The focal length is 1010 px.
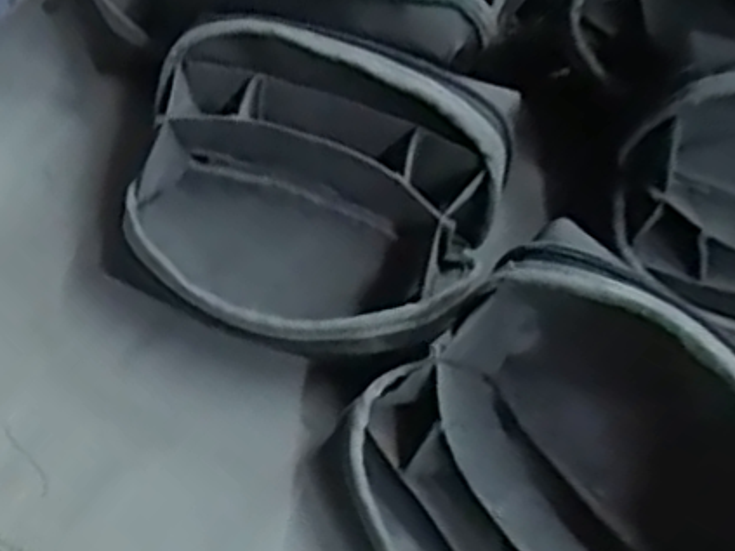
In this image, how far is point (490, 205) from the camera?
1.622ft

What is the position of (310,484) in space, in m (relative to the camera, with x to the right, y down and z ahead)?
(-0.027, 0.092, 0.443)

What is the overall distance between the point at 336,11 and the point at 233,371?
0.587ft

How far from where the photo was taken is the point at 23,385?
0.451 m

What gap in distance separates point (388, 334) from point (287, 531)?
9.7 cm

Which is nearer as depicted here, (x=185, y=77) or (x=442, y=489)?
(x=442, y=489)

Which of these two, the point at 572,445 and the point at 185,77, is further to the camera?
the point at 185,77

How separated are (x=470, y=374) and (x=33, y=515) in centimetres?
19.2

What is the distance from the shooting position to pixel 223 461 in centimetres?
44.8

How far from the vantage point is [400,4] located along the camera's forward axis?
0.501m

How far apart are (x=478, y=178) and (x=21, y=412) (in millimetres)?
232

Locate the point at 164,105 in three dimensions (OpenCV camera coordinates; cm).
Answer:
(-10.0, -8.2, 48.9)

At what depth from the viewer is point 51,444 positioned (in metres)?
0.428

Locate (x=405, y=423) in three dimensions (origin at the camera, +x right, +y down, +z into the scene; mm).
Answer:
(13, 62, 430)

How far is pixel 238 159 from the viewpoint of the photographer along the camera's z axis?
0.524 meters

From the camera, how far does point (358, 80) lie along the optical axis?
1.610 ft

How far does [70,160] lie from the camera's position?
1.868 feet

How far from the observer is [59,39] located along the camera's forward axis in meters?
0.666

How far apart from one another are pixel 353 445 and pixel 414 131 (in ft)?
0.523

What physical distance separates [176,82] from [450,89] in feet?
0.436

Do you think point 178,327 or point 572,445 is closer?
point 572,445
